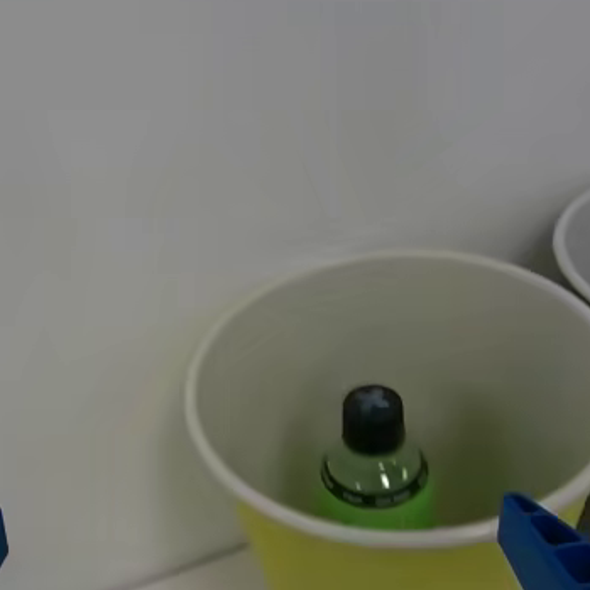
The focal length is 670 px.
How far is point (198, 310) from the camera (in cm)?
39.4
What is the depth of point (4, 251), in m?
0.338
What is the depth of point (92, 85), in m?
0.313
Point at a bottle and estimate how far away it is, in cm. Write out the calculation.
Location: (374, 470)
Opposite edges: (325, 456), (423, 456)
Size in pixels = 423 − 325 = 98 px
True size ≈ 5.3 cm
Distance = focal length × true size ÷ size in pixels = 670 × 5.3 ÷ 98 = 36.2 cm
